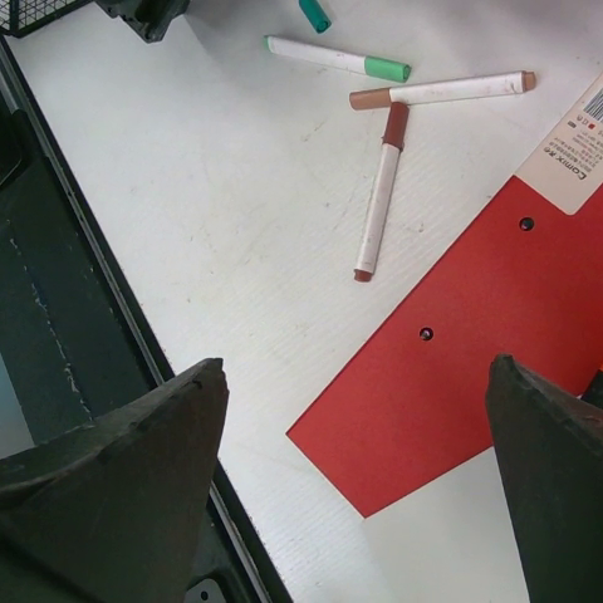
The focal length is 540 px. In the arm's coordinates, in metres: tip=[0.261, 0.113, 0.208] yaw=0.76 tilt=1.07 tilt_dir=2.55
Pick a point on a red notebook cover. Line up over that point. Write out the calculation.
Red notebook cover: pixel (534, 289)
Where the gripper would land: (474, 378)
Offset right in the image ≈ 0.035 m
Offset up in the image ≈ 0.050 m
Image right, in the arm's axes = (cos(yaw), sin(yaw)) = (cos(0.76), sin(0.76)) = (0.725, 0.689)
Image up, in the arm's axes = (-sin(yaw), cos(yaw)) = (-0.689, 0.725)
Move = offset right × image right + offset up × image up = 0.035 × (0.725, 0.689) + 0.050 × (-0.689, 0.725) = (-0.009, 0.060) m
Goal = tip + move = (0.261, 0.113) + (-0.009, 0.060) = (0.252, 0.173) m
Length of the move = √((-0.009)² + 0.060²) = 0.061 m
Lined up to begin with (within 0.02 m)? 0.061 ≥ 0.02, so no
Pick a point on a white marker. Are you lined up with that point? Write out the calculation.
White marker: pixel (397, 112)
Where the gripper would land: (474, 378)
Offset right in the image ≈ -0.046 m
Offset up in the image ≈ 0.178 m
Image right, in the arm's axes = (cos(yaw), sin(yaw)) = (cos(0.76), sin(0.76)) = (0.725, 0.689)
Image up, in the arm's axes = (-sin(yaw), cos(yaw)) = (-0.689, 0.725)
Move = offset right × image right + offset up × image up = -0.046 × (0.725, 0.689) + 0.178 × (-0.689, 0.725) = (-0.156, 0.097) m
Goal = tip + move = (0.261, 0.113) + (-0.156, 0.097) = (0.105, 0.210) m
Length of the move = √((-0.156)² + 0.097²) = 0.184 m
Lined up (within 0.02 m)? 0.184 ≥ 0.02, so no
